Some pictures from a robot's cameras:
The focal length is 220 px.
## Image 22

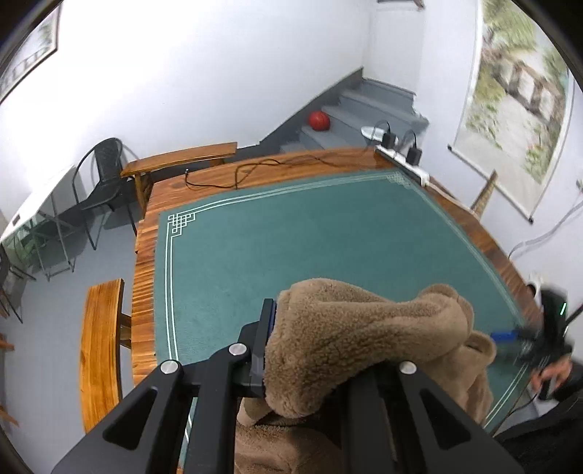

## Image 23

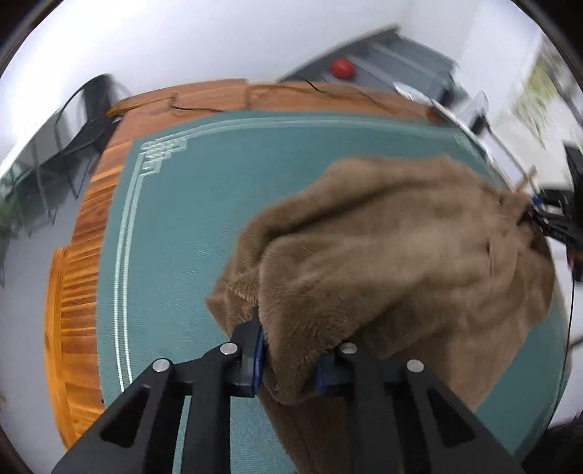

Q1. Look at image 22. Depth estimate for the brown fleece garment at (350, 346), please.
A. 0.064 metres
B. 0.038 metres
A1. A.

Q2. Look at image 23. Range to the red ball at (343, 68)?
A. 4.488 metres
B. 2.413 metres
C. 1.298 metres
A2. C.

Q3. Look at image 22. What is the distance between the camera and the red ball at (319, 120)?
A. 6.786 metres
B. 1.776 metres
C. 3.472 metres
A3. B.

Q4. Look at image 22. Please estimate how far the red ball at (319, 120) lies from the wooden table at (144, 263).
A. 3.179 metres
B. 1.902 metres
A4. B.

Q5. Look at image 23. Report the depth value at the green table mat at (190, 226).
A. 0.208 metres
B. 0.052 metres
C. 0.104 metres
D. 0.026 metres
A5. A.

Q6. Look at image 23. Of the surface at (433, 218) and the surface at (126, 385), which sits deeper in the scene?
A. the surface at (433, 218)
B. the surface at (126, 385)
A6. A.

